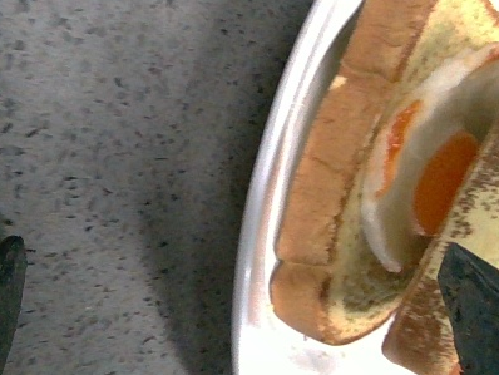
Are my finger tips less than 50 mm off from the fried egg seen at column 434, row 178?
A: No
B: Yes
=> A
